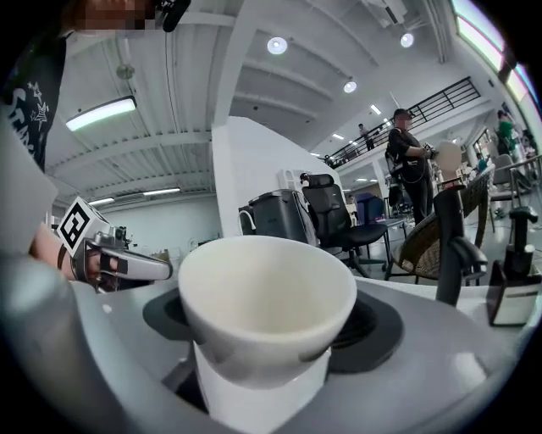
- Is the surface at (365,197) or is the surface at (249,174) the farther one from the camera?
- That would be the surface at (249,174).
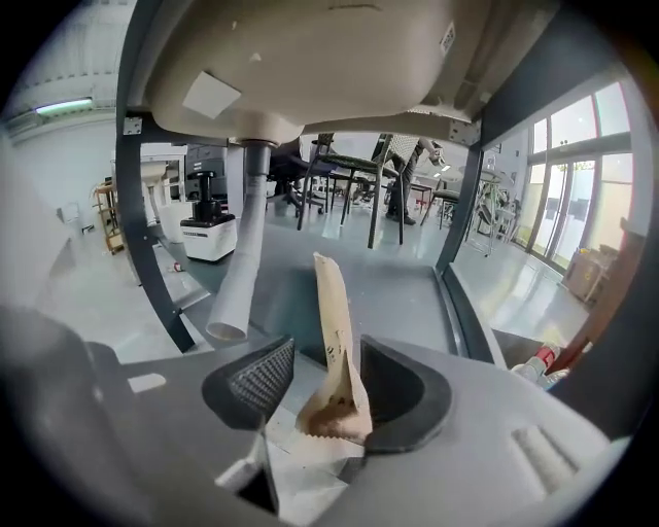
- Is the pale drain pipe @ (238,283) or is the surface at (393,311) the farther one from the camera?
- That would be the surface at (393,311).
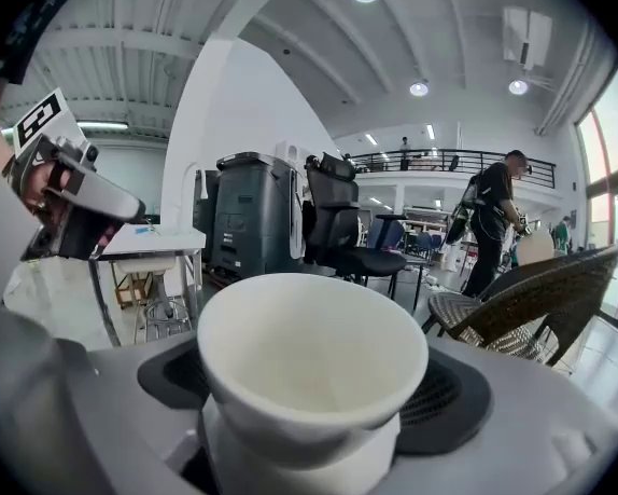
- Is the surface at (178,319) or is the surface at (235,127) the farther one from the camera?
- That would be the surface at (235,127).
